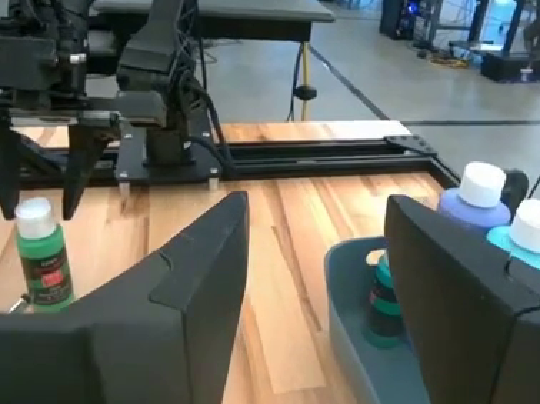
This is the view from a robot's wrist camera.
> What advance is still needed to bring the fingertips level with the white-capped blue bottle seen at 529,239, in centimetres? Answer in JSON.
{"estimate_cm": 15.1}
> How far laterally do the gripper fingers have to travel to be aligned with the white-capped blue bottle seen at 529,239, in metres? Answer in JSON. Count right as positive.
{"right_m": 0.139}
